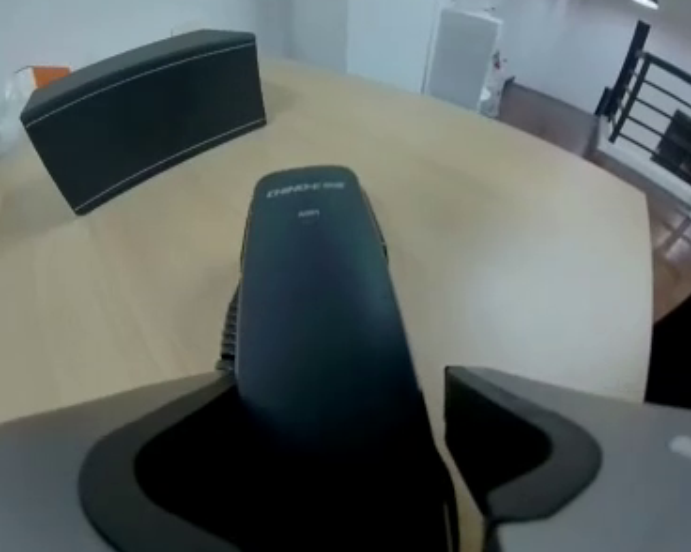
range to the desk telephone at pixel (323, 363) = 0.105 m
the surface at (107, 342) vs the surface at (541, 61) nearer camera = The surface at (107, 342)
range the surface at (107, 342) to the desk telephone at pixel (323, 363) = 0.136 m
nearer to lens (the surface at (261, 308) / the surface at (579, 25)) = The surface at (261, 308)
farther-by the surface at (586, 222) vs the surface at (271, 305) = 0.076 m
